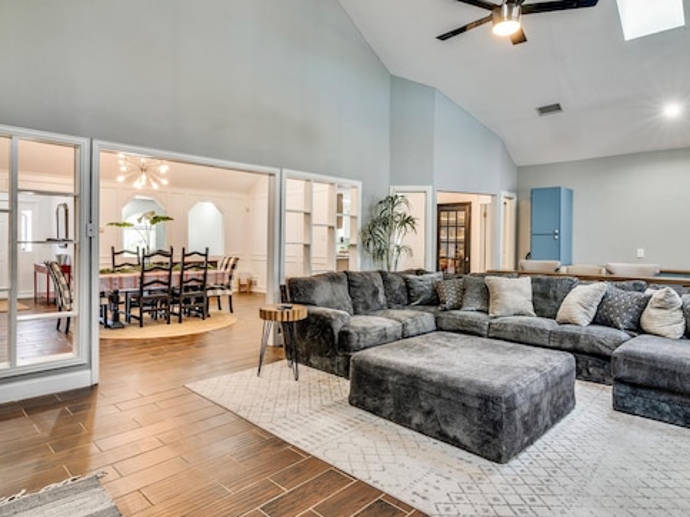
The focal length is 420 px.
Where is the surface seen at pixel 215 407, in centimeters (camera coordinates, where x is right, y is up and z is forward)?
(-100, -115, 328)

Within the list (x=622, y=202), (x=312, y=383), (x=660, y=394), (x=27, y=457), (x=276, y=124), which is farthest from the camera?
(x=622, y=202)

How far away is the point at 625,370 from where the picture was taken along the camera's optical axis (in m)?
3.17

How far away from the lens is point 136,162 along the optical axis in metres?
8.02

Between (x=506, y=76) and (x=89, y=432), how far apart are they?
636cm

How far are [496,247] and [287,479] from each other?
602 centimetres

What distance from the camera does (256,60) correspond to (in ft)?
16.1

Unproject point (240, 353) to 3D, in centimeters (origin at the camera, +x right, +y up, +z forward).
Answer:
(-118, -107, 480)

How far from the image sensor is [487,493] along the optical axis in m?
2.18

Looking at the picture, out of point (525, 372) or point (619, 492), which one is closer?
point (619, 492)

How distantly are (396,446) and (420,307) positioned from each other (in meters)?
2.69

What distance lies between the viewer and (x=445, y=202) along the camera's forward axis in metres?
9.49

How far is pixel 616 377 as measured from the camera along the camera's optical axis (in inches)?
127

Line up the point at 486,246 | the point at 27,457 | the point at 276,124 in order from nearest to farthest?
1. the point at 27,457
2. the point at 276,124
3. the point at 486,246

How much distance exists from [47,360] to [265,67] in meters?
3.80

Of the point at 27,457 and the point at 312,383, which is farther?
the point at 312,383

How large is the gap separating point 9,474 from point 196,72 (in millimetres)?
3774

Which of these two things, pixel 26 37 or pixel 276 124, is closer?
pixel 26 37

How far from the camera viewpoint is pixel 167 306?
640 cm

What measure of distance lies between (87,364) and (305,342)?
1962 mm

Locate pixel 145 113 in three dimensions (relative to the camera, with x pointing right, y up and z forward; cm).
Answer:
(-194, 141, 405)

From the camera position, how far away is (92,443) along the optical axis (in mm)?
2729

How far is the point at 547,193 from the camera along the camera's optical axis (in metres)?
7.14
